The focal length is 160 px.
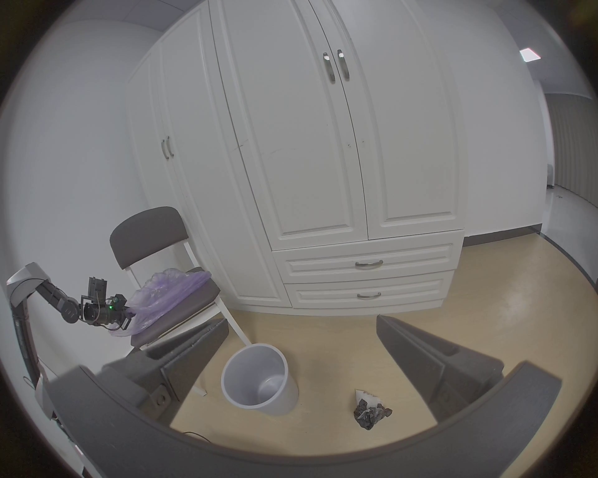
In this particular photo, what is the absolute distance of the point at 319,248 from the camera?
634 millimetres

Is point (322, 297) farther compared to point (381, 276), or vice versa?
point (322, 297)

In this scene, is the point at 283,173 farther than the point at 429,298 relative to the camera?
No

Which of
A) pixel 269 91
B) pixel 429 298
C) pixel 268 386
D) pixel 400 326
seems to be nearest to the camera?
pixel 400 326

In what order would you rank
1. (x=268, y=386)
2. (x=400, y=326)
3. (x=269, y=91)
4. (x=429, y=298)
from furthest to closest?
(x=429, y=298)
(x=268, y=386)
(x=269, y=91)
(x=400, y=326)

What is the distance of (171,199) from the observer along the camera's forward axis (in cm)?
71.8

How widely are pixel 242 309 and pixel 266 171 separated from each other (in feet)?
2.889

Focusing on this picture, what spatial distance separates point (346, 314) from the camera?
0.785 m

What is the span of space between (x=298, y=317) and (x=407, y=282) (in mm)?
604

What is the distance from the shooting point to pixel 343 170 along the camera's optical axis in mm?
490

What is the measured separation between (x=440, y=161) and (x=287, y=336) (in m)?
0.995

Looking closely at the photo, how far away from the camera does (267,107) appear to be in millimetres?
445

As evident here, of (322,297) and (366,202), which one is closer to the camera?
(366,202)

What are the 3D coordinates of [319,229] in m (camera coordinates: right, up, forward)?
(0.075, 0.037, 0.606)

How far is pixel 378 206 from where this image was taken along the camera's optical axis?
512 millimetres

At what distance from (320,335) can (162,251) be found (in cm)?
117.7

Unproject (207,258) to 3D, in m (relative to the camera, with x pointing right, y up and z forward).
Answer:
(-0.523, -0.110, 0.842)

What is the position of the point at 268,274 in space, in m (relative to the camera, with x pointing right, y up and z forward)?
(-0.148, -0.169, 0.770)

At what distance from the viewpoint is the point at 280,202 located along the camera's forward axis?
592mm

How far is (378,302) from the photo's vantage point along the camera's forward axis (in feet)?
2.280

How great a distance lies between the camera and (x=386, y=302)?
0.682 m

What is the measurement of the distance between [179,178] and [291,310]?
2.975 ft

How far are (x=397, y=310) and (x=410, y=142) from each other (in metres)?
0.741
